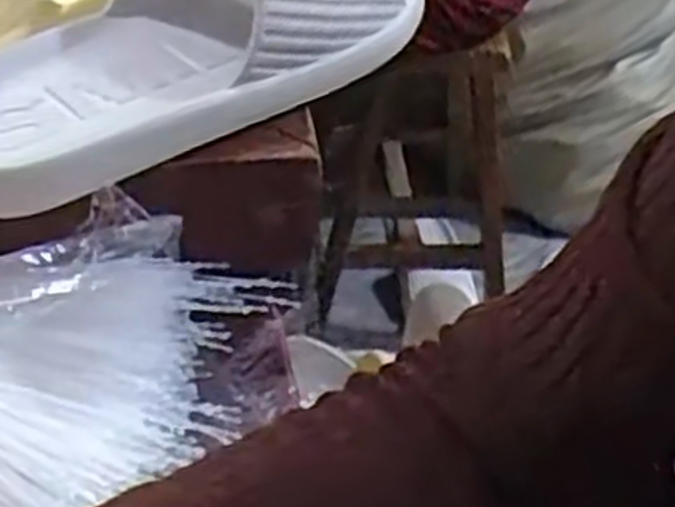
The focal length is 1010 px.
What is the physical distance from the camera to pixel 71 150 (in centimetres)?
37.4

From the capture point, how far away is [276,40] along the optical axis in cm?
41.5

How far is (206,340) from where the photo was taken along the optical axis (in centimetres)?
40.7

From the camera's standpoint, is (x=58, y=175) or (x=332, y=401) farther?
(x=58, y=175)

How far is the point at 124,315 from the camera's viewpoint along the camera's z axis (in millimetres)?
394

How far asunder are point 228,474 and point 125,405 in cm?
9.2

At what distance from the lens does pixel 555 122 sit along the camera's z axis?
1630mm

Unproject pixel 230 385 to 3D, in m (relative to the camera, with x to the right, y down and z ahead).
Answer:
(-0.044, 0.054, 0.412)

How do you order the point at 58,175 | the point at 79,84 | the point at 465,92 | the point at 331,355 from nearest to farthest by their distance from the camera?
the point at 58,175, the point at 79,84, the point at 331,355, the point at 465,92

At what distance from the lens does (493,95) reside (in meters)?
1.544

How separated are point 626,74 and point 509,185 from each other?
26.9 cm

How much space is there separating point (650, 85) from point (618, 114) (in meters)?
0.074

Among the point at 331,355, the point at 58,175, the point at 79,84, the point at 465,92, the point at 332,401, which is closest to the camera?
the point at 332,401

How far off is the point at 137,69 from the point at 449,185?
1136mm

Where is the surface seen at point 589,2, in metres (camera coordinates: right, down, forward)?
(0.379, -0.384, 1.587)

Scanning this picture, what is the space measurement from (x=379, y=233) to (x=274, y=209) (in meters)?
1.010

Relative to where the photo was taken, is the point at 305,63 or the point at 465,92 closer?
the point at 305,63

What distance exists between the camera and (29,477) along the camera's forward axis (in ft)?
1.185

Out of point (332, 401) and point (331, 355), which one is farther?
point (331, 355)

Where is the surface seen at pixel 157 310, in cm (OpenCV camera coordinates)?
(-7.2, 2.3, 40.0)

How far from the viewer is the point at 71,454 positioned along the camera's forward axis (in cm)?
36.6

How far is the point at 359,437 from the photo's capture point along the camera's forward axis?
322mm

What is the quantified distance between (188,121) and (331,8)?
89 millimetres
